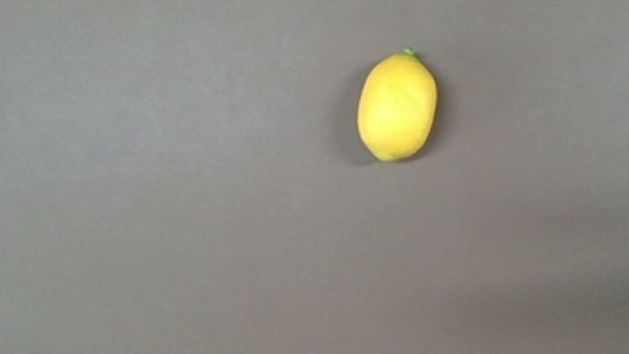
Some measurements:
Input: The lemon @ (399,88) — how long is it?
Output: 0.086 meters
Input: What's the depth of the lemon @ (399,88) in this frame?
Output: 0.524 meters
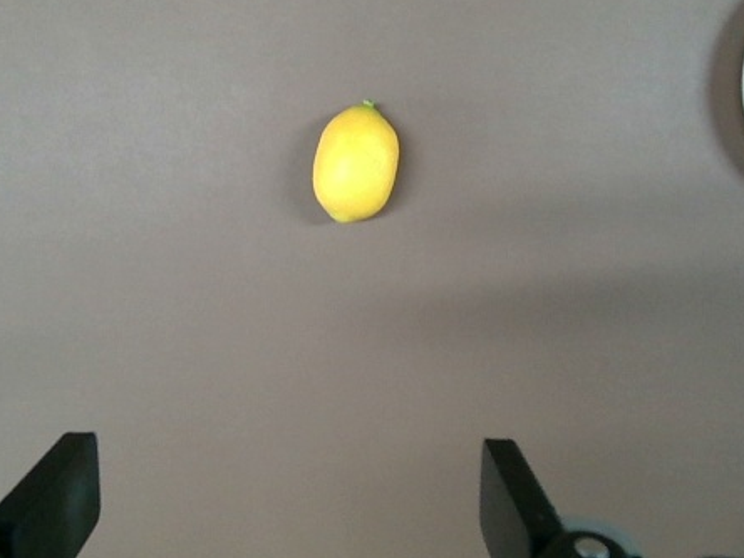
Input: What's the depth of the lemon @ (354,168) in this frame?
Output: 0.457 meters
